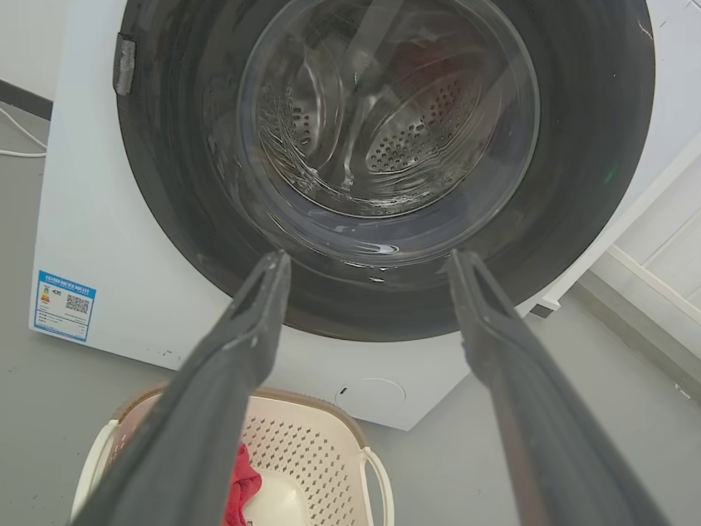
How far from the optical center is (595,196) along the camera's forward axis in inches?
15.83

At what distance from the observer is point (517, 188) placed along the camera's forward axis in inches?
16.97

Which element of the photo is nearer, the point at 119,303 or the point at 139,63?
the point at 139,63

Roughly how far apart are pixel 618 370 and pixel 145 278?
149.6 cm

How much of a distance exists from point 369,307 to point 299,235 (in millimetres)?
121

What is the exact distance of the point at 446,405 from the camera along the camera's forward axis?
89.2 centimetres

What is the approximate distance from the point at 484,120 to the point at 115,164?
1.307 ft

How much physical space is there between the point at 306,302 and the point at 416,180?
0.660 feet

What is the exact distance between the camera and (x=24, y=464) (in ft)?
1.639

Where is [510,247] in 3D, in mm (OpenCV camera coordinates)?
(181, -17, 453)

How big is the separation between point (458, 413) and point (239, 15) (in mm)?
834

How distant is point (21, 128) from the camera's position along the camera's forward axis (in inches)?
37.34

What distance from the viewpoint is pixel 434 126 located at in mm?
453

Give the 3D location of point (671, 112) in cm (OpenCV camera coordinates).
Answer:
(34.3, -16.0, 39.7)

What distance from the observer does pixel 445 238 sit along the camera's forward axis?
495mm

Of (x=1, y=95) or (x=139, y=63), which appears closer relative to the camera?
(x=139, y=63)

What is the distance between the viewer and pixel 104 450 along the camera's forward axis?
39.9 centimetres

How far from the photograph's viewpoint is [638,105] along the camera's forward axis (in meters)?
0.344

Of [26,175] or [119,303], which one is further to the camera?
[26,175]

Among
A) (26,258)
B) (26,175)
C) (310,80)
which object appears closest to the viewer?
(310,80)

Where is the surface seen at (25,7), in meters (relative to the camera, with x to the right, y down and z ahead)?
(-0.716, -0.559, 0.868)

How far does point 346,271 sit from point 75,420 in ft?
1.357

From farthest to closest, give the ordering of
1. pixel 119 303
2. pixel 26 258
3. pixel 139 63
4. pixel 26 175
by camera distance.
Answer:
pixel 26 175
pixel 26 258
pixel 119 303
pixel 139 63
